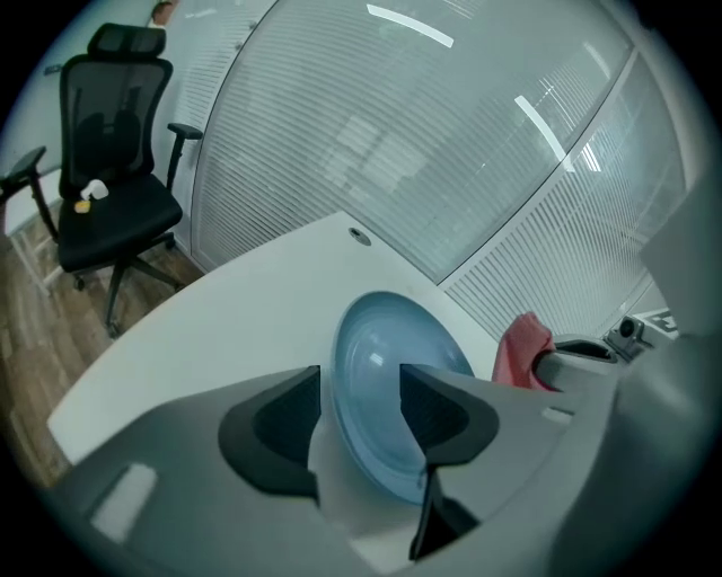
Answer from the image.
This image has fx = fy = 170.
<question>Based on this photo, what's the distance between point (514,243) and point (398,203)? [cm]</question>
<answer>40.5</answer>
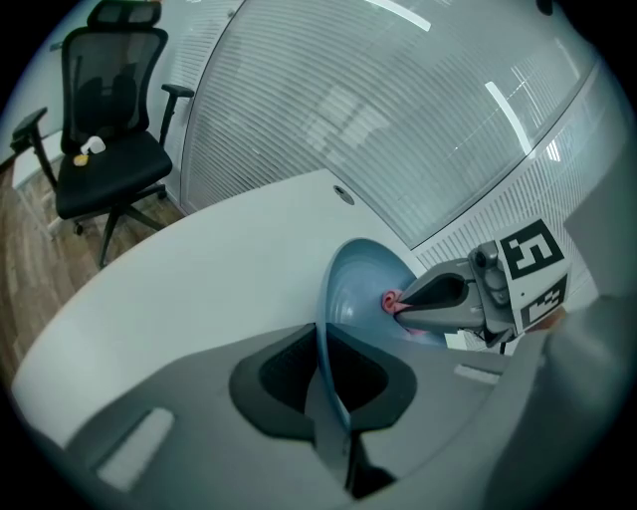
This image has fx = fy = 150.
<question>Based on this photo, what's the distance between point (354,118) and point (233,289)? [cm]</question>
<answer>49.5</answer>
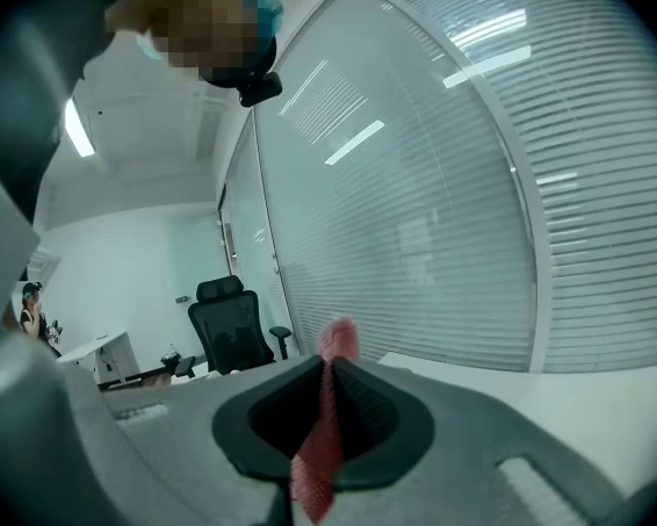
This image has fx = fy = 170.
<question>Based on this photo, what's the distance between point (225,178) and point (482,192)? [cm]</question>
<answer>254.0</answer>
